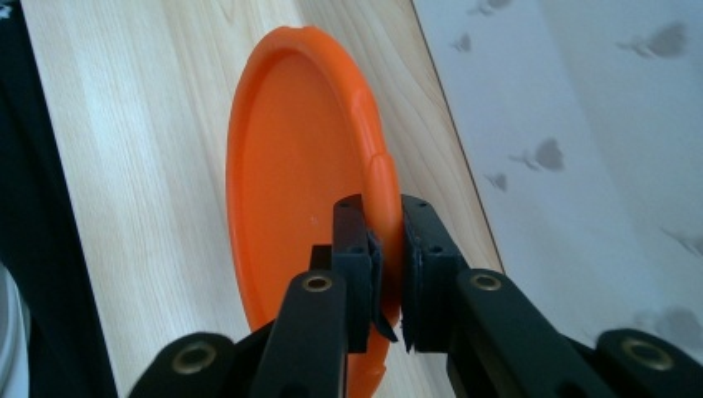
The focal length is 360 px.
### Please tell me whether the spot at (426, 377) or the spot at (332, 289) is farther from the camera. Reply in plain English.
Given the spot at (426, 377) and the spot at (332, 289), the farther one from the lens is the spot at (426, 377).

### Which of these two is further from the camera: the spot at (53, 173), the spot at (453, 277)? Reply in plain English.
As for the spot at (53, 173) and the spot at (453, 277), the farther away is the spot at (53, 173).

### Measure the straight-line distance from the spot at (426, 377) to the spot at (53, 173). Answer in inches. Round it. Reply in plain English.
The spot at (426, 377) and the spot at (53, 173) are 11 in apart.

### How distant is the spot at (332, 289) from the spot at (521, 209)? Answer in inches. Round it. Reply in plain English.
The spot at (521, 209) and the spot at (332, 289) sit about 8 in from each other.

